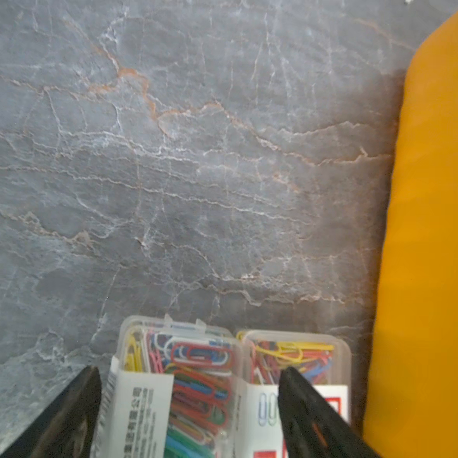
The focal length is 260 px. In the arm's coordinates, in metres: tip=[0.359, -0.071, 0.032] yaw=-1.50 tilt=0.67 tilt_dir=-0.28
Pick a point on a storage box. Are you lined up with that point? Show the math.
Storage box: at (457, 234)
Spot straight below the gripper: (187, 370)
Gap right in the image ≈ 0.112 m
Gap up in the image ≈ 0.050 m
Image right, in the arm's axes = (cos(yaw), sin(yaw)) = (cos(-1.50), sin(-1.50)) = (0.071, -0.997)
Image up, in the arm's axes = (-sin(yaw), cos(yaw)) = (0.997, 0.071)
Move = gap right × image right + gap up × image up = 0.112 × (0.071, -0.997) + 0.050 × (0.997, 0.071) = (0.058, -0.108) m
New position = tip + move = (0.359, -0.071) + (0.058, -0.108) = (0.417, -0.179) m
Length of the move = √(0.058² + (-0.108)²) = 0.123 m
Lined up (within 0.02 m)? 0.123 ≥ 0.02, so no
